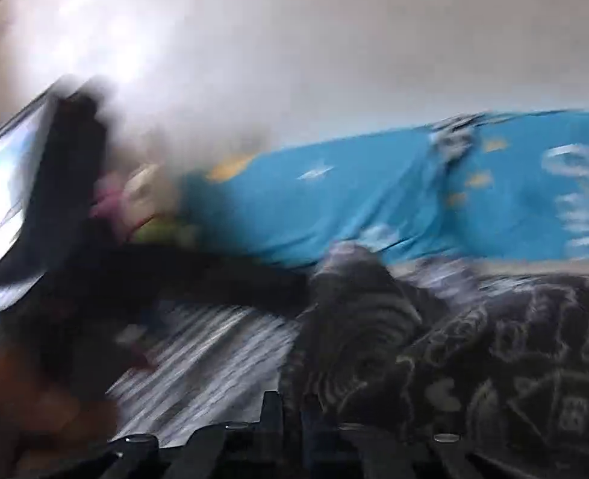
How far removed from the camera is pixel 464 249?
48.8 cm

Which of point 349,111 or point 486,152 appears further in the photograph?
point 349,111

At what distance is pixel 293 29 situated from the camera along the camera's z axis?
0.635 m

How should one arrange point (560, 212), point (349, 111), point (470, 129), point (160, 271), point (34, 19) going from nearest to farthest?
1. point (160, 271)
2. point (560, 212)
3. point (470, 129)
4. point (349, 111)
5. point (34, 19)

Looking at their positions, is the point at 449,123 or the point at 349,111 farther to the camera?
the point at 349,111

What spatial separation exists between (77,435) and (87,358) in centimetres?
3.1

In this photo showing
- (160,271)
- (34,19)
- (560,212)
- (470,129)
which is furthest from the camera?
(34,19)

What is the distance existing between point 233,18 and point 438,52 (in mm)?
341

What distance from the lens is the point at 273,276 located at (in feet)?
0.604

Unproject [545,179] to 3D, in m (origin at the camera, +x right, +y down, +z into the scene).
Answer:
(0.266, -0.071, 0.428)

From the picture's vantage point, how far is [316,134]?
2.224ft

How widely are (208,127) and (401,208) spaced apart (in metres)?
0.416

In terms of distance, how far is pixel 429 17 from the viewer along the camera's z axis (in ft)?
1.712

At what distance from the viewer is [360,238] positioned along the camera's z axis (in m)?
0.570

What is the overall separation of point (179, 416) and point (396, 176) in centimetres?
36.1

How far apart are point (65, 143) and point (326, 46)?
551 mm

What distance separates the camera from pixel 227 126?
0.769 metres

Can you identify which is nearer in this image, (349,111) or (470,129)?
(470,129)

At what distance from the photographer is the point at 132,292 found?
0.162m

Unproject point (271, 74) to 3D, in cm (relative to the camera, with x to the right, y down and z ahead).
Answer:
(-3.4, -26.0, 68.2)

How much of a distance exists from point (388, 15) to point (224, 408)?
0.519 metres

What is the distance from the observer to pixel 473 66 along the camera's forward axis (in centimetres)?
51.4

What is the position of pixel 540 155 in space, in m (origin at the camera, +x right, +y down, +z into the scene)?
(0.262, -0.097, 0.431)
